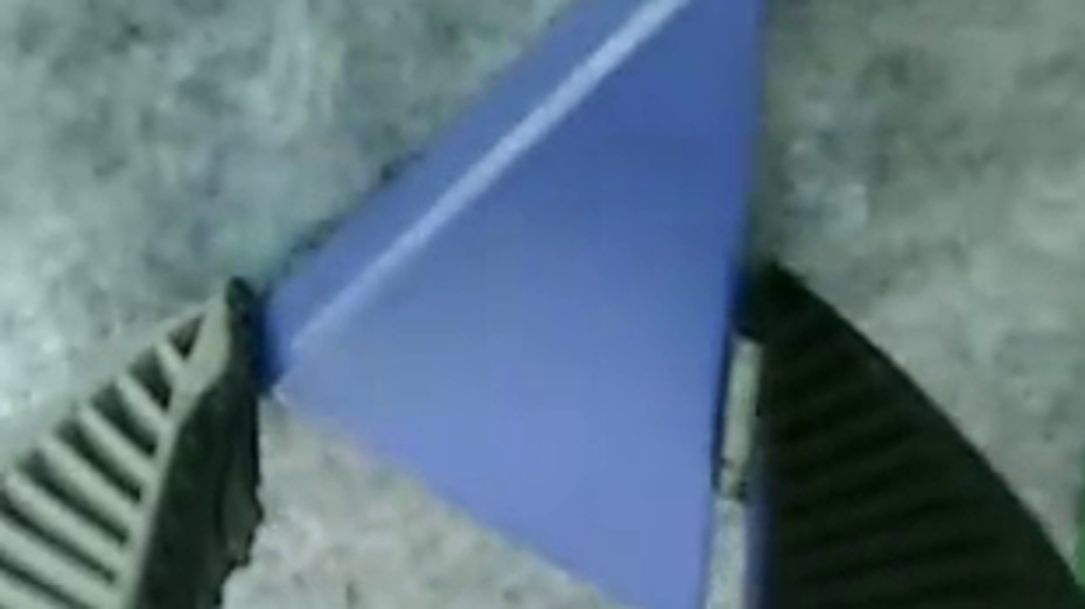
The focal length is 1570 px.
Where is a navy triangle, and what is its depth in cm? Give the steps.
Pixel: (551, 295)
Opposite edges: (357, 204), (743, 250)
Size in the image = √((743 - 357)² + (250 - 204)²) = 389 px
True size ≈ 2.7 cm
Depth = focal length × true size / size in the image = 1570 × 2.7 / 389 = 10.9 cm
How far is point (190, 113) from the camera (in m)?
0.107
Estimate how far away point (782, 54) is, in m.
0.109
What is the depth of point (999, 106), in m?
0.113
